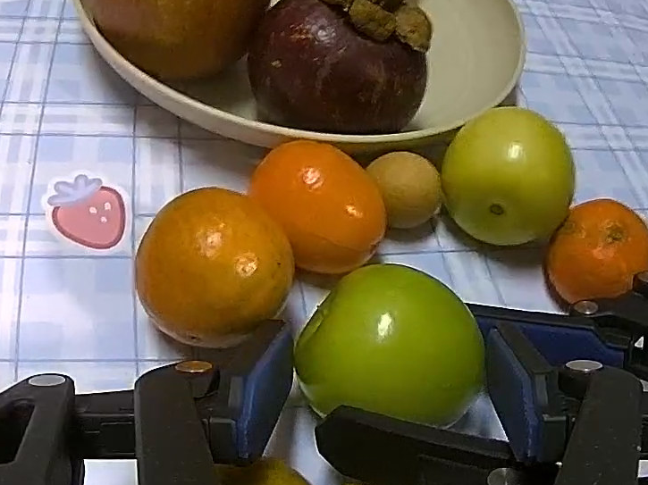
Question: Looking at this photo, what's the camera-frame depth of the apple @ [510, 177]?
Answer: about 8.1 inches

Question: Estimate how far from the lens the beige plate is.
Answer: about 11.1 inches

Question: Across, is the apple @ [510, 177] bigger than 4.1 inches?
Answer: no

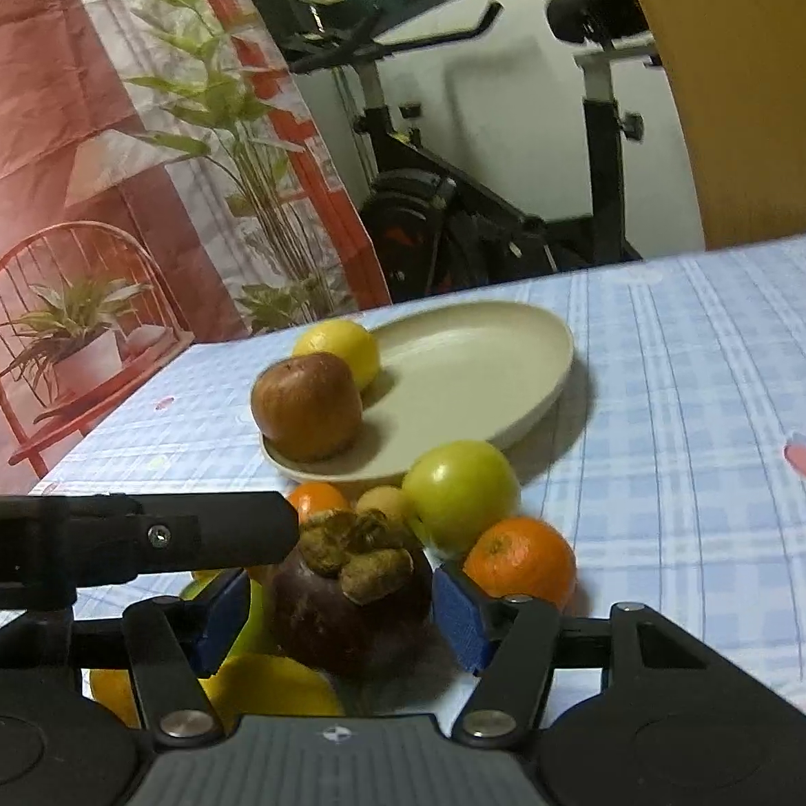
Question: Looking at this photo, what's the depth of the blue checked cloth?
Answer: about 6.9 inches

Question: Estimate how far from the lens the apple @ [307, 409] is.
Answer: about 10.6 inches

